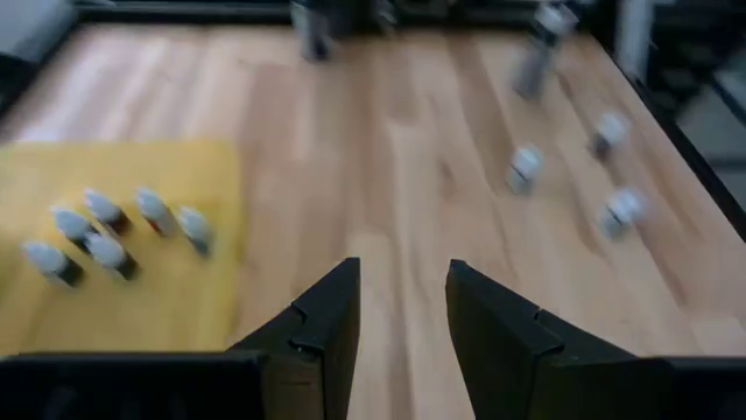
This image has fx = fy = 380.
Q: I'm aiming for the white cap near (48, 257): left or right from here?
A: left
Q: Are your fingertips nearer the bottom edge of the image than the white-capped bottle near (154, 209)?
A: yes
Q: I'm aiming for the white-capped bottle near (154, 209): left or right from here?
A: left
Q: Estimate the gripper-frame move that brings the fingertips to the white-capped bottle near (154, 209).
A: left by 18.3 cm; down by 4.1 cm; forward by 17.9 cm
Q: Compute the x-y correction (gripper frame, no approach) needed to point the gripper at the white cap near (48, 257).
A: left by 23.8 cm; down by 6.2 cm
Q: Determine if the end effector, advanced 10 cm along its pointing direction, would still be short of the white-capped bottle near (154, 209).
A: yes
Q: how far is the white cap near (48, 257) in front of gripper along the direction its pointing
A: ~13.6 cm
